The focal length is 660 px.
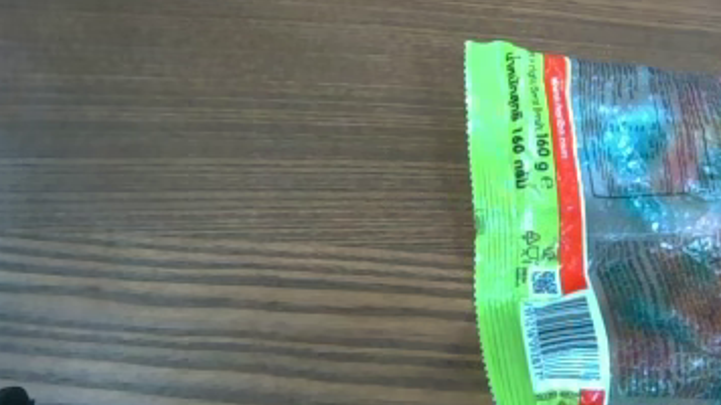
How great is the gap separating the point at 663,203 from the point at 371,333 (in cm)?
10.5

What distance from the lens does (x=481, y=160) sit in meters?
0.228

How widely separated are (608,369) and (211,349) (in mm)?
117

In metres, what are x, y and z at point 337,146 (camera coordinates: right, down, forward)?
(-0.008, -0.020, 0.240)

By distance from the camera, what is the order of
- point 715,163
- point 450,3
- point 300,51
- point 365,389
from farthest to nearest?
1. point 450,3
2. point 300,51
3. point 715,163
4. point 365,389

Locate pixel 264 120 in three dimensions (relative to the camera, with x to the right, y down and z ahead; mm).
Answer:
(-35, -30, 241)

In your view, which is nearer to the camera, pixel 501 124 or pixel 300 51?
pixel 501 124

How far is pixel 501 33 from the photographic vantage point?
0.913ft

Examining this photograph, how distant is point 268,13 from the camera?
0.875 feet

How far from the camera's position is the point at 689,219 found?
211 mm

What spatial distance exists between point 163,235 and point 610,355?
14.3 cm

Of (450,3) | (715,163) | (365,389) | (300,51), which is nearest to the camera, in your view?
(365,389)

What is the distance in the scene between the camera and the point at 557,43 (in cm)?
28.0

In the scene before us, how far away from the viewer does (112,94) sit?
0.239 meters

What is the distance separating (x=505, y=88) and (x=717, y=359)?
0.112 m

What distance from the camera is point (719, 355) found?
19.1 cm

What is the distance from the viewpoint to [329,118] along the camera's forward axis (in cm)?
24.5

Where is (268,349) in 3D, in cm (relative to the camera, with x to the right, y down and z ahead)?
(-2.8, 4.5, 20.2)

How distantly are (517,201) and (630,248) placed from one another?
1.54 inches

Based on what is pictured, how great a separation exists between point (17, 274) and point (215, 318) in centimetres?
6.1

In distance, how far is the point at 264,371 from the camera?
19.8 cm

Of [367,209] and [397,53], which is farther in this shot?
[397,53]
